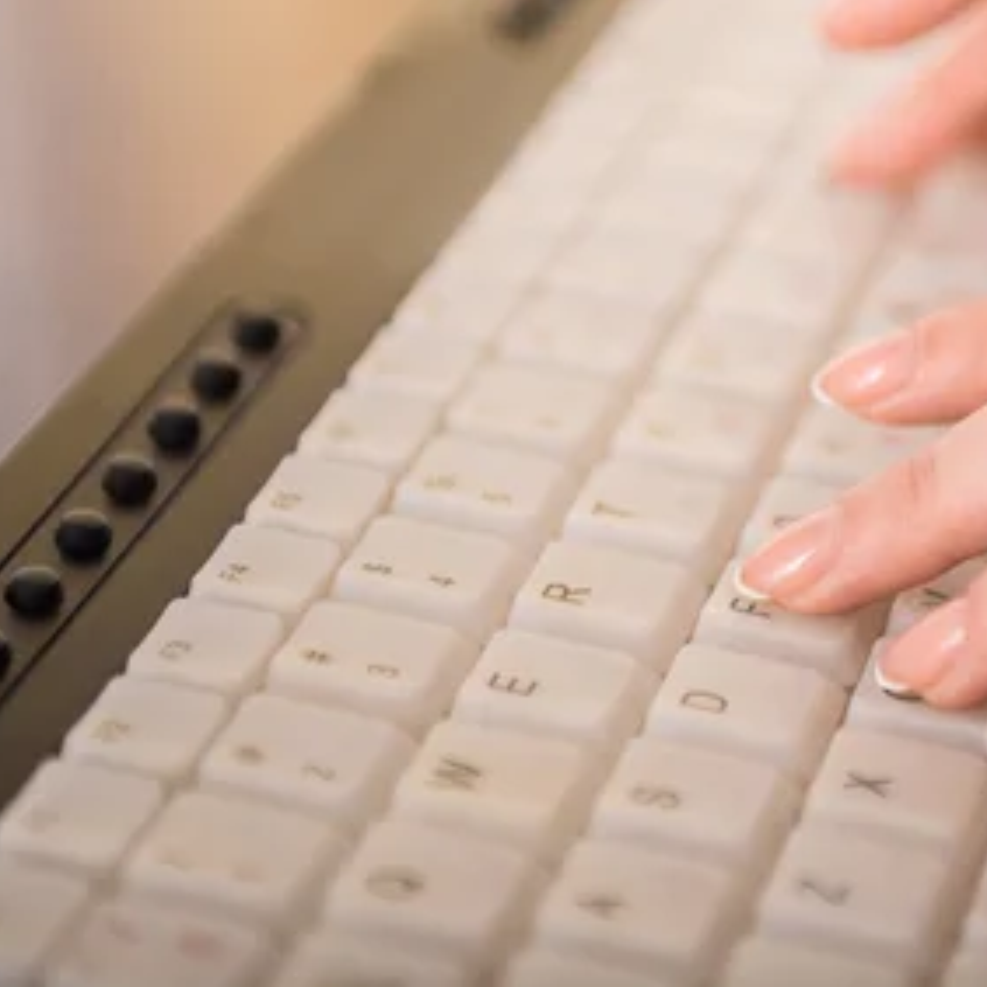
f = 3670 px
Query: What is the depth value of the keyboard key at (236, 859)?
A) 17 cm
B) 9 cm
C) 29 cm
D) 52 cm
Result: C)
